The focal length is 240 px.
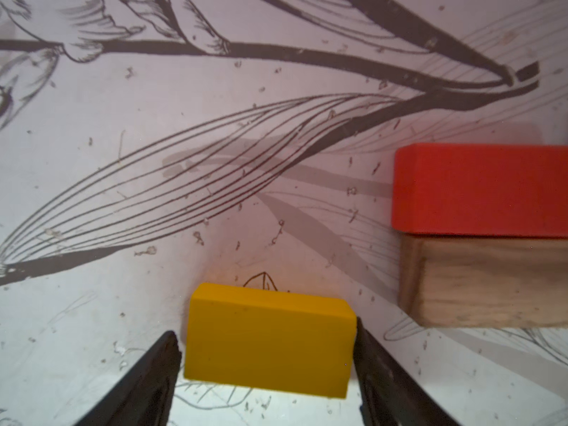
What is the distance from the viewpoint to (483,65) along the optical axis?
0.329 ft

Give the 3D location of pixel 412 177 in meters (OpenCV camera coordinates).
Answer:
(0.045, -0.012, 0.088)

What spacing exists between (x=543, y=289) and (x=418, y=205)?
0.052m

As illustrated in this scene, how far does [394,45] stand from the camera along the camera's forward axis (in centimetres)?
9.7

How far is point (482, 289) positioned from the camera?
91 millimetres

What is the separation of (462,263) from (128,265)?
0.421 feet

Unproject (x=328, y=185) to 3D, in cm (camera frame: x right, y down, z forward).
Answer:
(1.8, -1.1, 10.0)

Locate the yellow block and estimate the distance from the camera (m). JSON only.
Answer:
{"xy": [267, 358], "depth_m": 0.087}

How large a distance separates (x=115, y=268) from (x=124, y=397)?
51 mm

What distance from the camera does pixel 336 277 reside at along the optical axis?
10.3 cm

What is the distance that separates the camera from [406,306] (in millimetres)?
99

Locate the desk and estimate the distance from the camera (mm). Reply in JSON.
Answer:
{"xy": [77, 294], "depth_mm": 96}

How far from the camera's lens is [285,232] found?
100 mm

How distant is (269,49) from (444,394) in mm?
153

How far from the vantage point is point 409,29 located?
0.097 meters

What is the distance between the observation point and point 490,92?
0.332 ft
